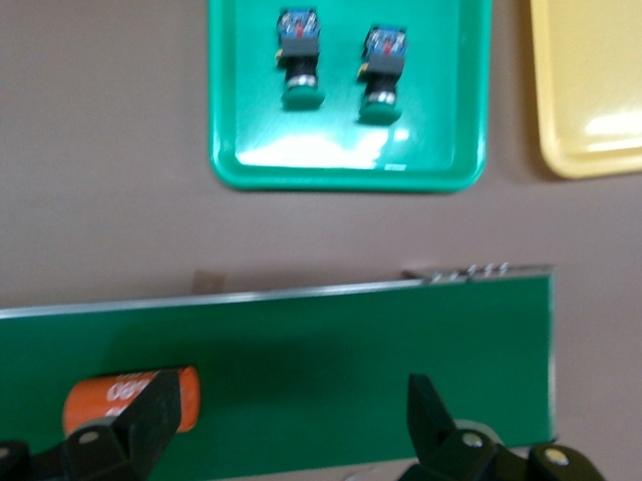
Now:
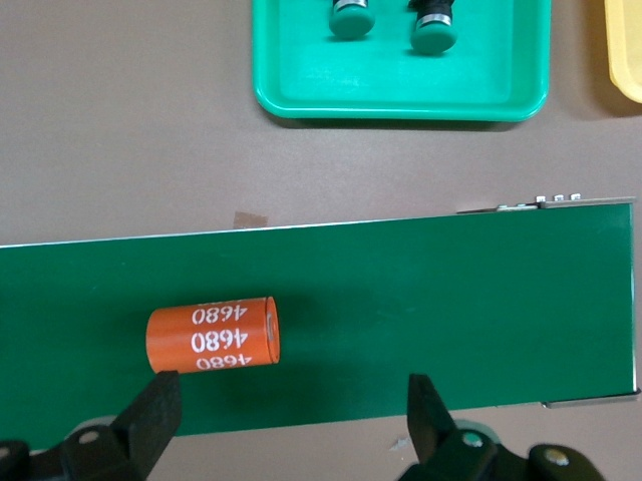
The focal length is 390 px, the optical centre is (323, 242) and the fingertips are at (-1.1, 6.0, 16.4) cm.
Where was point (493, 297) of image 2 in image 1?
[423, 362]
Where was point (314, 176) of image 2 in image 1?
[269, 238]
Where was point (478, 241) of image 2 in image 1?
[411, 312]
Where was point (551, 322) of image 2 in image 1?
[477, 384]
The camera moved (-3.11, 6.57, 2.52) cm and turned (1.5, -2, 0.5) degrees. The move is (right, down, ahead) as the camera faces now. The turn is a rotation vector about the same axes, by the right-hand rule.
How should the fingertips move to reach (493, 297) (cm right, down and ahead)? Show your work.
In image 1: (423, 362)
Lens distortion: small
With the camera's turn undone = (423, 362) rotated by (-1.5, 2, -0.5) degrees = (440, 374)
Shift in y = 374 - 297 = 77 px
Pixels from centre = 374 - 242 = 132 px
Depth = (focal length × move down - pixels from centre × move ahead) / shift = (390 × 6.57 - 132 × 2.52) / 77 = (2562.3 - 332.64) / 77 = 2229.66 / 77 = 29.0 cm
Right of the camera = (x - centre x) × depth / focal length = (493 - 323) × 29.0 / 390 = 12.6 cm
Down from the camera = (y - centre y) × depth / focal length = (297 - 242) × 29.0 / 390 = 4.1 cm
From the fingertips = (right, down, depth) - fingertips = (12.6, 4.1, 29.0) - (-1.1, 6.0, 16.4) = (13.7, -1.9, 12.6) cm
Between the fingers? no
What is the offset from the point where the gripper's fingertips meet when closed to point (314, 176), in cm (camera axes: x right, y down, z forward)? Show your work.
In image 1: (269, 238)
Lens distortion: small
With the camera's turn undone = (269, 238) rotated by (-1.5, 2, -0.5) degrees = (283, 249)
Shift in y = 249 - 176 = 73 px
Pixels from centre = 249 - 242 = 7 px
Depth = (focal length × move down - pixels from centre × move ahead) / shift = (390 × 6.57 - 7 × 2.52) / 73 = (2562.3 - 17.64) / 73 = 2544.66 / 73 = 34.9 cm
Right of the camera = (x - centre x) × depth / focal length = (314 - 323) × 34.9 / 390 = -0.8 cm
Down from the camera = (y - centre y) × depth / focal length = (176 - 242) × 34.9 / 390 = -5.9 cm
From the fingertips = (right, down, depth) - fingertips = (-0.8, -5.9, 34.9) - (-1.1, 6.0, 16.4) = (0.3, -11.9, 18.5) cm
Between the fingers? no
